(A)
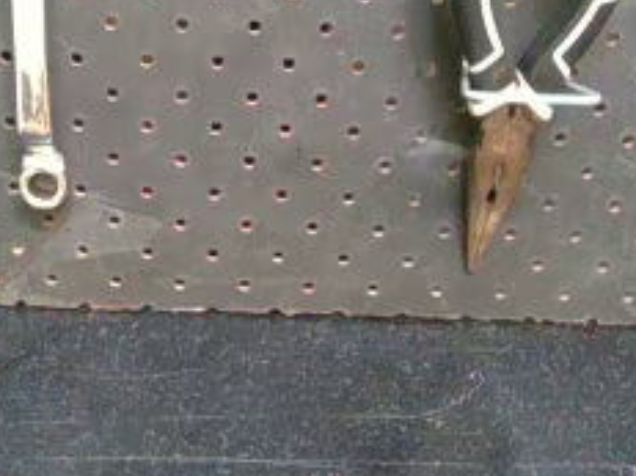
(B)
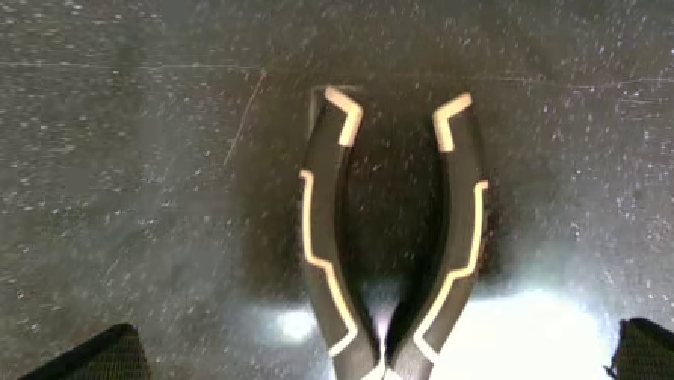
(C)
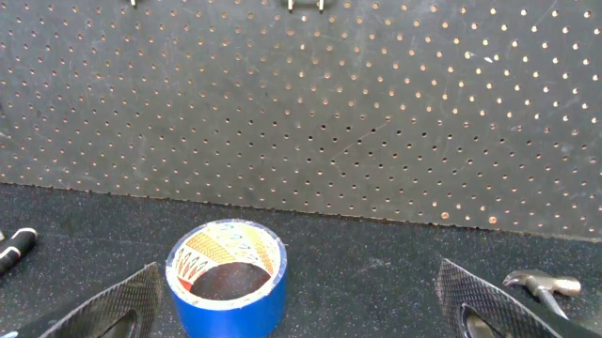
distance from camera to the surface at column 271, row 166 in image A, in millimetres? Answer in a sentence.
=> That's 343 mm.
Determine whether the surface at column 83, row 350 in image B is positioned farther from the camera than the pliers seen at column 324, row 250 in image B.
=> no
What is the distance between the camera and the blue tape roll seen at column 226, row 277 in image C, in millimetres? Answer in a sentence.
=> The depth is 279 mm.
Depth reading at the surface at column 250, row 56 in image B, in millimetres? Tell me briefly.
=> Approximately 160 mm.
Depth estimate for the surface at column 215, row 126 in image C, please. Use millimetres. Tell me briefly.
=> Maybe 333 mm.
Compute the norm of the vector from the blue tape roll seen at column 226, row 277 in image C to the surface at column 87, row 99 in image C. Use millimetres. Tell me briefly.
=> Estimated: 255 mm.
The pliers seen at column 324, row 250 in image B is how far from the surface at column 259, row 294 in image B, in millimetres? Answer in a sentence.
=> The distance is about 34 mm.
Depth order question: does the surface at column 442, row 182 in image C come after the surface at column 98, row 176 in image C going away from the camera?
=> no
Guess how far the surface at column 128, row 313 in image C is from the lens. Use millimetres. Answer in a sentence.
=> It's about 78 mm away.
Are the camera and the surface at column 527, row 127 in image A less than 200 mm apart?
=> no
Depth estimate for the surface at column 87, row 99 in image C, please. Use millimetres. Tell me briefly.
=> Roughly 342 mm.
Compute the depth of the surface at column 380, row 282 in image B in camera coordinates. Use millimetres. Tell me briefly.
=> Maybe 161 mm.
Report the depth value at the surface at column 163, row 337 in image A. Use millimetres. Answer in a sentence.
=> It's roughly 350 mm from the lens.
